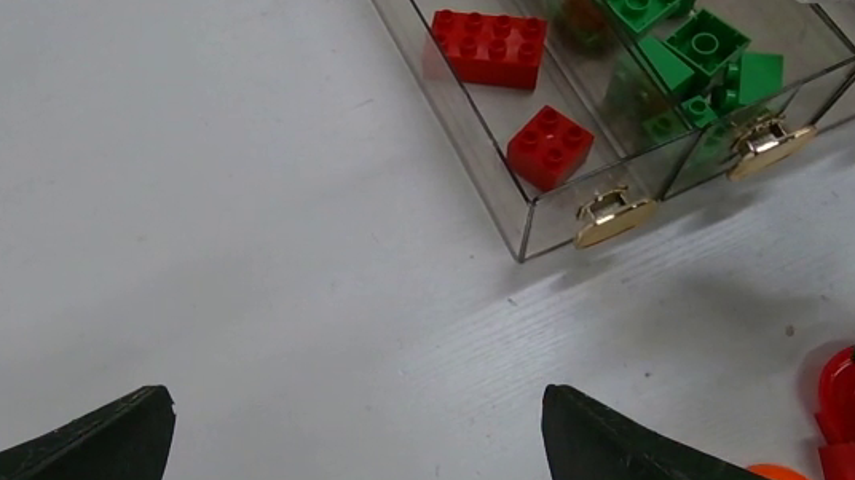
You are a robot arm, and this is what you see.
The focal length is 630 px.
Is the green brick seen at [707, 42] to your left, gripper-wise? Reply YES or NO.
NO

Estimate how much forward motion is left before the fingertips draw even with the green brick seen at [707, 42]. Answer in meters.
0.239m

